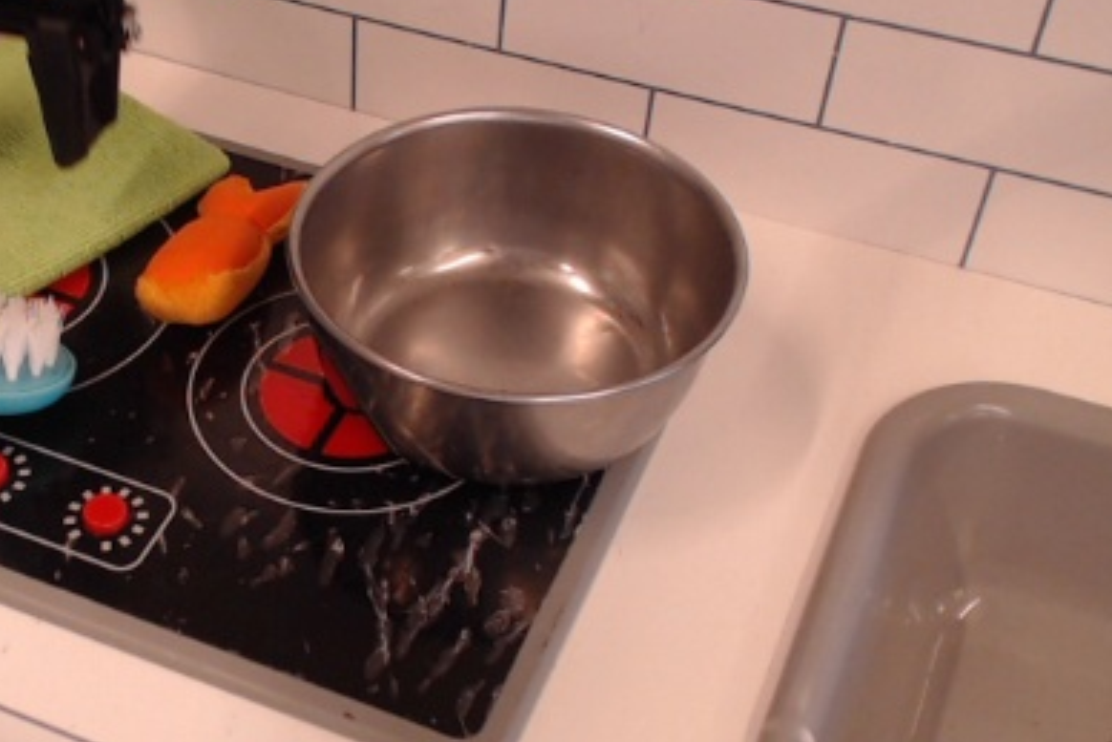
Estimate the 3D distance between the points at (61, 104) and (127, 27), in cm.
2.9
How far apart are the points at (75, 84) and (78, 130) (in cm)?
1.7
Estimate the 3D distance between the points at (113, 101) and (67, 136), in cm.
2.3
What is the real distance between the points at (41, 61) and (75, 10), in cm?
1.9
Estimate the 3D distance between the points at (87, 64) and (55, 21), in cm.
1.6
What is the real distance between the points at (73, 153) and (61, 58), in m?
0.033
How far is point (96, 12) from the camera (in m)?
0.476
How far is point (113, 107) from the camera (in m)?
0.513
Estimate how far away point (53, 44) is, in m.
0.474
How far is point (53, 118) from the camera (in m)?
0.495
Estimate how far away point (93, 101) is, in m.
0.506
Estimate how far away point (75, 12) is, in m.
0.470
